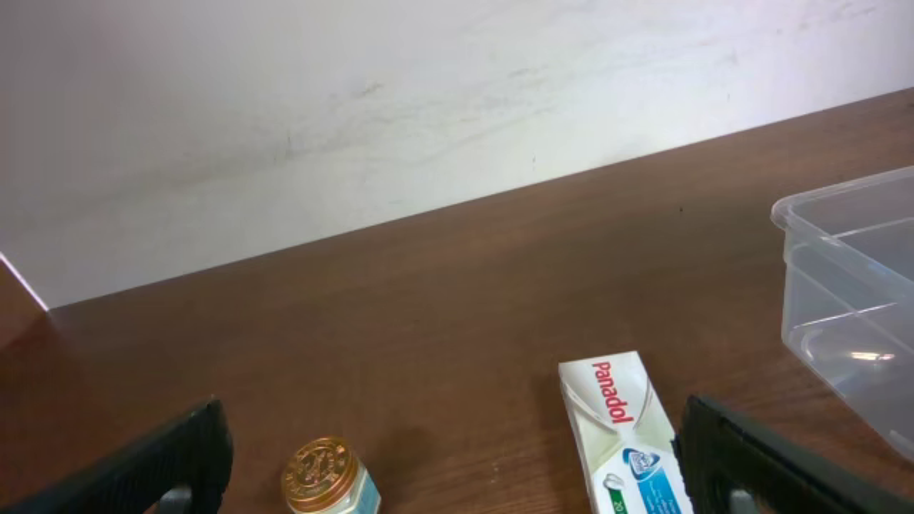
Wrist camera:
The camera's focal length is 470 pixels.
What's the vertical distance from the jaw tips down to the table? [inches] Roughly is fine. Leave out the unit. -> 7
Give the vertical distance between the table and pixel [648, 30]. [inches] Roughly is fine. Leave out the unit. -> 6
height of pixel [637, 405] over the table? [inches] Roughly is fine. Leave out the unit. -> 1
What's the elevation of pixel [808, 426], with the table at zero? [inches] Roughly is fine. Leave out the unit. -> 0
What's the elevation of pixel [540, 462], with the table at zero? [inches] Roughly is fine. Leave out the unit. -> 0
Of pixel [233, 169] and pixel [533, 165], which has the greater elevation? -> pixel [233, 169]
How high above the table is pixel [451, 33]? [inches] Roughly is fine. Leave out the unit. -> 8
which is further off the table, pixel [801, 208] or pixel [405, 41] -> pixel [405, 41]
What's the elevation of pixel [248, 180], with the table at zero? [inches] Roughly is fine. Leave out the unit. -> 4
